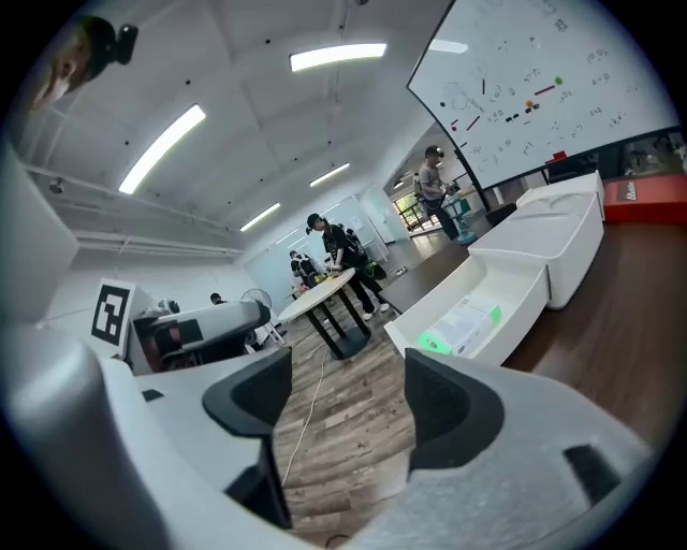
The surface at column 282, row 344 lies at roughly 3.12 meters from the camera.
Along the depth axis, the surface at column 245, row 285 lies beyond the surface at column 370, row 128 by 1.03 meters.
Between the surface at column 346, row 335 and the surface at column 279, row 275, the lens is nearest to the surface at column 346, row 335.
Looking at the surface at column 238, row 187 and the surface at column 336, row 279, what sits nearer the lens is the surface at column 336, row 279.
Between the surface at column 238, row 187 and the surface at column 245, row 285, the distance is 2.81 meters.
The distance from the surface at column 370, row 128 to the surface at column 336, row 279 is 4.36 meters.
